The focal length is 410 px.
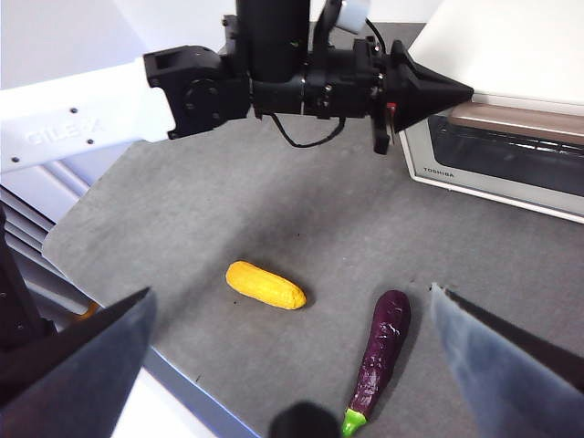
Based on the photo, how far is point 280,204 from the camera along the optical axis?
688mm

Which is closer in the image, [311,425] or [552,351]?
[552,351]

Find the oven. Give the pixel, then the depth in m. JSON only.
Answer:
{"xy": [511, 155], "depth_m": 0.450}

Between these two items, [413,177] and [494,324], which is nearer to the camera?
[494,324]

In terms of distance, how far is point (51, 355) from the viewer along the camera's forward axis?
0.071m

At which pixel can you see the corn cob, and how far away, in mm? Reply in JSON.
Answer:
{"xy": [265, 286], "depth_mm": 559}

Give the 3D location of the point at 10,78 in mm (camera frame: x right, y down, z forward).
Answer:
(-870, -419, 1239)

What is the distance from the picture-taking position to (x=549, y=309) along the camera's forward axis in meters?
0.451

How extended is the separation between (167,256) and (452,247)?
1.523 feet

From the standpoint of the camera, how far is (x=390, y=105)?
14.50 inches

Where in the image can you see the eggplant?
(383, 351)

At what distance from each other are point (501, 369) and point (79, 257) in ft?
2.801

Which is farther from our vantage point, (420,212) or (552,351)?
(420,212)

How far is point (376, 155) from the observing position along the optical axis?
673 millimetres

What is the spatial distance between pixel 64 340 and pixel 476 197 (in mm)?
566

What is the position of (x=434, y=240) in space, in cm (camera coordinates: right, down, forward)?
(18.0, 3.0, 54.9)

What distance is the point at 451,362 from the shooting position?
0.102 m

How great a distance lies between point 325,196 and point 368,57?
0.317 metres

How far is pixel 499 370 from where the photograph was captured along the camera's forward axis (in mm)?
82

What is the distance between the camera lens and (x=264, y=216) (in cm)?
68.7
